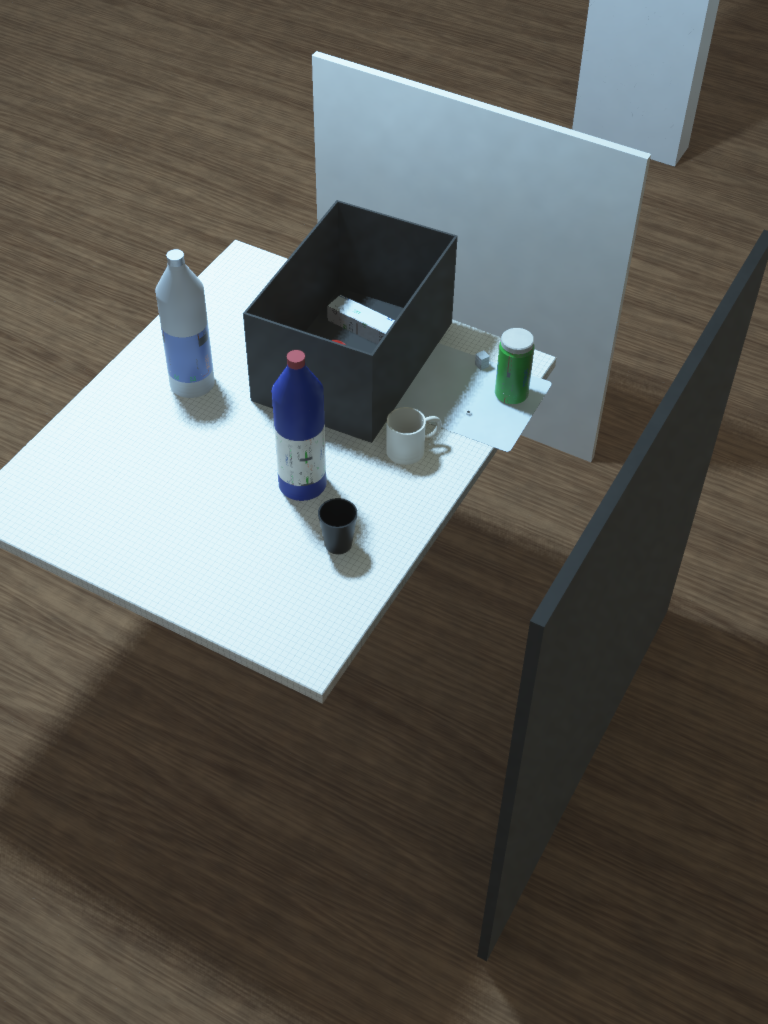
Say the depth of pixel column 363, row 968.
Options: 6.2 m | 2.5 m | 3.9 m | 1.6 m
2.5 m
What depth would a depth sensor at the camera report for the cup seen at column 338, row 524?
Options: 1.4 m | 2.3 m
2.3 m
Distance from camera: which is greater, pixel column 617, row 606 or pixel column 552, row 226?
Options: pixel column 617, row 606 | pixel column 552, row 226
pixel column 552, row 226
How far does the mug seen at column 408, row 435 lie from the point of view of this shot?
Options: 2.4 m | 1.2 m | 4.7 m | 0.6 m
2.4 m
